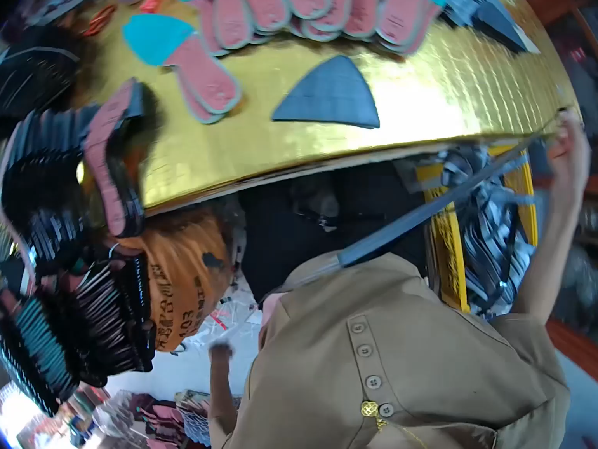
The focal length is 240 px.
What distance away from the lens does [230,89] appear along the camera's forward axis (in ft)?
0.86

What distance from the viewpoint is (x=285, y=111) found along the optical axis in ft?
0.93

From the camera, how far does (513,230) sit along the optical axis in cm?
46.6

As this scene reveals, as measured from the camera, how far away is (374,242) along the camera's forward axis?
32.3 cm

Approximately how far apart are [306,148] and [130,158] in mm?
266

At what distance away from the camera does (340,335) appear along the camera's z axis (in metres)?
0.20

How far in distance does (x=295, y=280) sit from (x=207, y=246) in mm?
441

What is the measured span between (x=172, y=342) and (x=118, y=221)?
0.45 metres

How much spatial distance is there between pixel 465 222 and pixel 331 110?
456 mm

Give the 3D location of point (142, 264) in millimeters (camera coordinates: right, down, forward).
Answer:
(-373, 92, 479)

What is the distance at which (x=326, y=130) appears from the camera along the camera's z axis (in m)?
0.29

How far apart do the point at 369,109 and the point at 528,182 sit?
0.53m

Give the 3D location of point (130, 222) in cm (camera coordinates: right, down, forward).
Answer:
(-26.1, -0.4, 30.3)

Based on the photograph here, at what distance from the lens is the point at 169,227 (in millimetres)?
649

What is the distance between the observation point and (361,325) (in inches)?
7.83

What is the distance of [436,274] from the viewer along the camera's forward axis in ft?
1.86

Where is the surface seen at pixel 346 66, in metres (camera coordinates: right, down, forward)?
(0.061, -0.210, 0.265)
